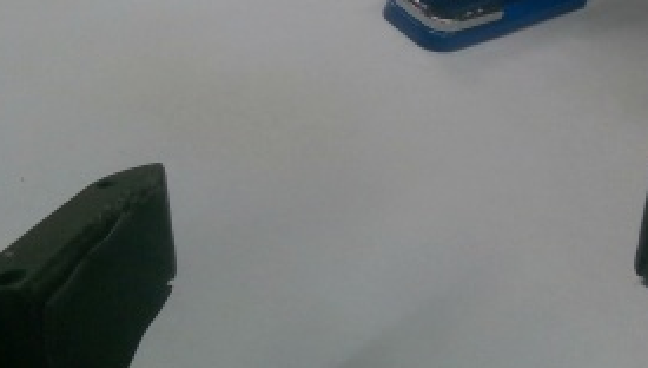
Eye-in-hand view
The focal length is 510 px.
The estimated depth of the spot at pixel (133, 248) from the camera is 0.080 m.
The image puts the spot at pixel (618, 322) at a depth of 0.165 m.
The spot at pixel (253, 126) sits 0.228 m from the camera.
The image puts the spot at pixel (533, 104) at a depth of 0.244 m.
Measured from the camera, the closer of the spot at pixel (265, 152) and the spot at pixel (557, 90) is the spot at pixel (265, 152).
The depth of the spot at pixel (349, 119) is 0.232 m.
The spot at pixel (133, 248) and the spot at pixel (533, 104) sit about 0.216 m from each other.
